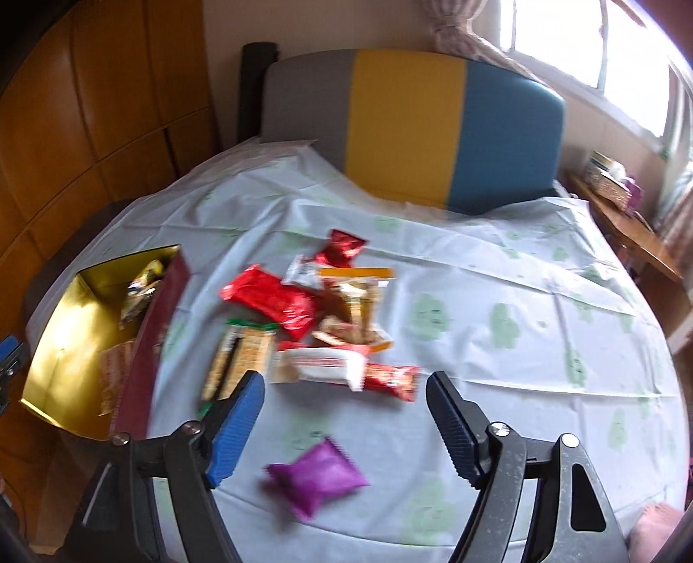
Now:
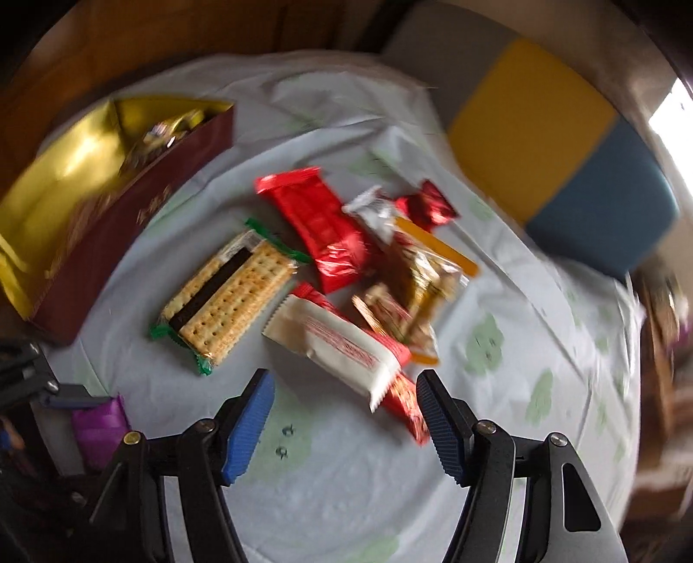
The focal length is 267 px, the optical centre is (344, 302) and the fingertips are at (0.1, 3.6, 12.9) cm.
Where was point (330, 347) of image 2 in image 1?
[313, 367]
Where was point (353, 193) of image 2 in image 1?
[285, 268]
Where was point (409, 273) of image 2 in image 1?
[342, 300]
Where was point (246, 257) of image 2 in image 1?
[238, 342]
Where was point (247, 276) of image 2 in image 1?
[244, 353]
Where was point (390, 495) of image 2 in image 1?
[412, 447]
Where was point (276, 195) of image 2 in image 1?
[238, 296]
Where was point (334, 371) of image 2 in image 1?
[322, 379]
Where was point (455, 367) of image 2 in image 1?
[411, 342]
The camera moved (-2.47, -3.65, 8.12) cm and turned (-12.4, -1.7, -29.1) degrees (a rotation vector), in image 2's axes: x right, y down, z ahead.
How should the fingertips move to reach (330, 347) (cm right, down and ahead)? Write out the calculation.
In image 1: (313, 367)
Lens distortion: small
With the camera's turn undone = (313, 367) rotated by (12.4, 1.7, 29.1) degrees = (308, 290)
Parallax in y = 290 - 347 = -57 px
Pixels from centre = 290 - 302 = -12 px
Depth = (focal length * move down - pixels from centre * move ahead) / parallax = (267 * (-3.65) - (-12) * 8.12) / (-57) = (-974.55 - (-97.44)) / (-57) = -877.11 / (-57) = 15.4 cm
Right of the camera = (x - centre x) * depth / focal length = (330 - 344) * 15.4 / 267 = -0.8 cm
Down from the camera = (y - centre y) * depth / focal length = (347 - 302) * 15.4 / 267 = 2.6 cm
Offset = (right, down, depth) - fingertips = (-0.8, 2.6, 15.4) - (0.1, 3.6, 12.9) = (-0.9, -1.0, 2.5) cm
Between the fingers? no
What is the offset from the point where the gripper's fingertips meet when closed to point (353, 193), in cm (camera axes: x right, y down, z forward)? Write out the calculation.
In image 1: (285, 268)
Lens distortion: too large to triangulate
Depth by eye ≈ 24.3 cm
Right of the camera ≈ 0.9 cm
Down from the camera ≈ -10.6 cm
Offset = (right, down, depth) - fingertips = (0.9, -10.6, 24.3) - (0.1, 3.6, 12.9) = (0.8, -14.2, 11.4) cm
Between the fingers? no
